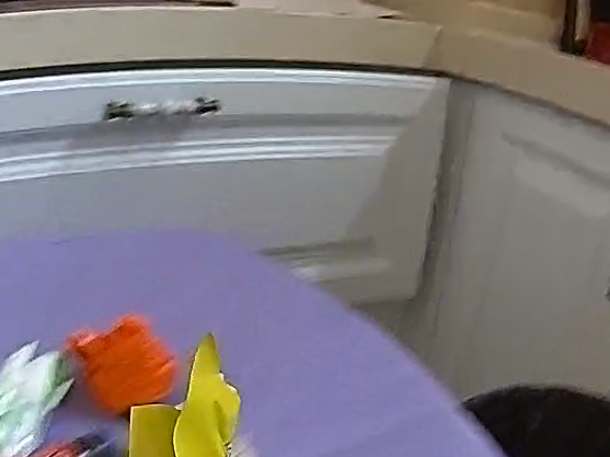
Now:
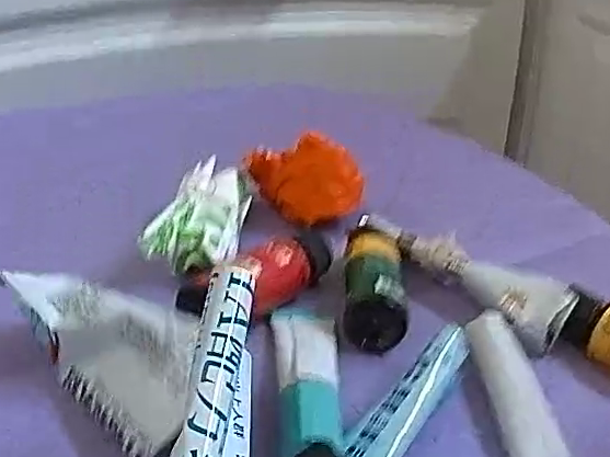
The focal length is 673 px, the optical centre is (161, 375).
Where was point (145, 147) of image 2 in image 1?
[0, 308]
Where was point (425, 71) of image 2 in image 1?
[336, 195]
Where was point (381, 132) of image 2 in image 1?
[239, 290]
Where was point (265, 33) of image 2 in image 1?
[167, 161]
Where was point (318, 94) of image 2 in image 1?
[191, 242]
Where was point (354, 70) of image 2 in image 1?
[260, 196]
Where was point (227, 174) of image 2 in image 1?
[43, 362]
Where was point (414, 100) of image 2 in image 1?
[324, 224]
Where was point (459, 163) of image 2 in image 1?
[307, 329]
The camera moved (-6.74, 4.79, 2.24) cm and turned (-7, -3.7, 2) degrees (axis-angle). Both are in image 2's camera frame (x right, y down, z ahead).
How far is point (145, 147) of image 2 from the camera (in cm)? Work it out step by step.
In image 1: (0, 308)
Lens distortion: too large to triangulate
Depth by eye ≈ 39.1 cm
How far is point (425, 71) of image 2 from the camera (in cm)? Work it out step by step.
In image 1: (336, 195)
Lens distortion: too large to triangulate
Depth by eye ≈ 71.2 cm
